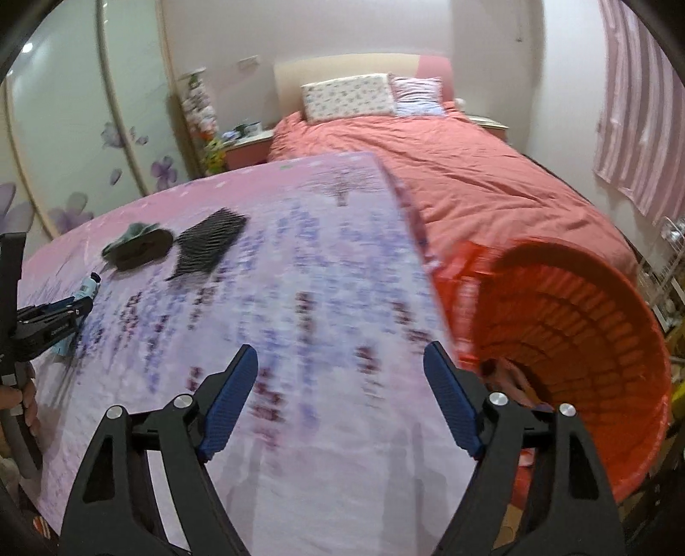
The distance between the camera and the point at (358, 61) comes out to 61.2 in.
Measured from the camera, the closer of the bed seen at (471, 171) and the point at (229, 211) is the point at (229, 211).
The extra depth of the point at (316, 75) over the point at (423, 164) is 22.8 in.
